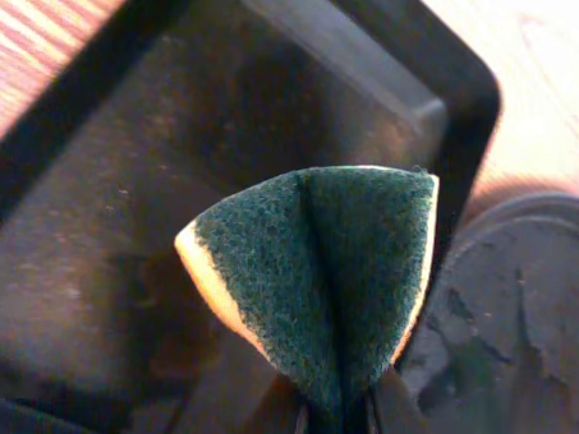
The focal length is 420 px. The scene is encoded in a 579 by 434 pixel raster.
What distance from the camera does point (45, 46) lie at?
0.640 ft

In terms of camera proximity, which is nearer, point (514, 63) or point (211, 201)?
point (211, 201)

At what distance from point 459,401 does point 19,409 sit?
0.753ft

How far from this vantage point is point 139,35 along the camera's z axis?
201 millimetres

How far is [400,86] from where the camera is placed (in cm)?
26.5

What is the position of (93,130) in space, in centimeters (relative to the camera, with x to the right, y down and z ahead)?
(-8.7, -3.9, 19.6)

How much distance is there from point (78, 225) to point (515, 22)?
13.74 inches

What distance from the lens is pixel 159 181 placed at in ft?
0.668

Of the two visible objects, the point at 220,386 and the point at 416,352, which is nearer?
the point at 220,386

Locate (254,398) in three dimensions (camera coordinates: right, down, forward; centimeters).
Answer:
(-1.6, 9.0, 20.6)

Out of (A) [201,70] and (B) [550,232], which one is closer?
(A) [201,70]

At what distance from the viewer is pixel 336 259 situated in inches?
3.29

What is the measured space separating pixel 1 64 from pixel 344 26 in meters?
0.177

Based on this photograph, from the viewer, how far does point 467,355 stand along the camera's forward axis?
0.843 feet

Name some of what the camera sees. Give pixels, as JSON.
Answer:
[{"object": "sponge", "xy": [321, 271]}]

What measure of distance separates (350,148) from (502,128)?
0.458 feet

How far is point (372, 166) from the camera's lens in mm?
249

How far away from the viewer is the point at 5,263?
0.178m
